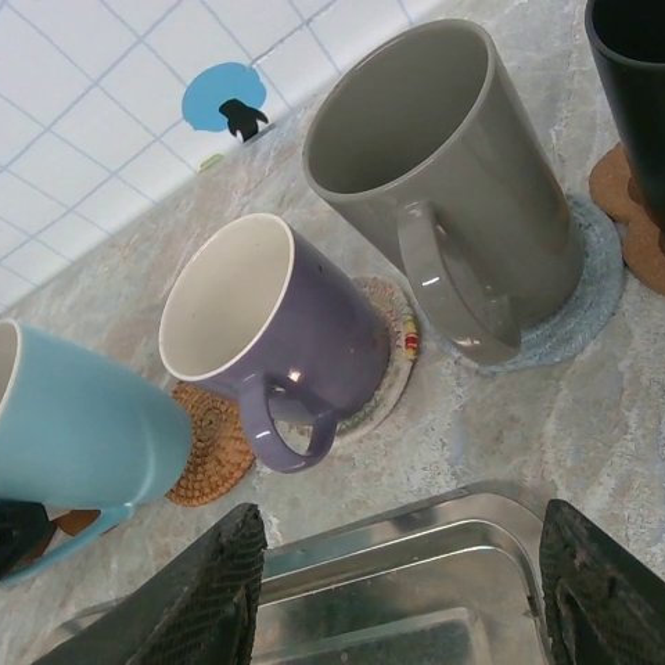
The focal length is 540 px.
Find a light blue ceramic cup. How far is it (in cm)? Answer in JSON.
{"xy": [67, 421], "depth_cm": 24.3}
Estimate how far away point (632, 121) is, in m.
0.187
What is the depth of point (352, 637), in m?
0.243
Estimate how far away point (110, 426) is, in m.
0.262
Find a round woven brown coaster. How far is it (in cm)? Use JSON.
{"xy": [212, 452], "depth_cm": 34.0}
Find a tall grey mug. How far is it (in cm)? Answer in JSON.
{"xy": [456, 180], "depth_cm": 17.5}
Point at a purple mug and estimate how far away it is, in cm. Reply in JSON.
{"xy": [288, 333], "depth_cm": 22.8}
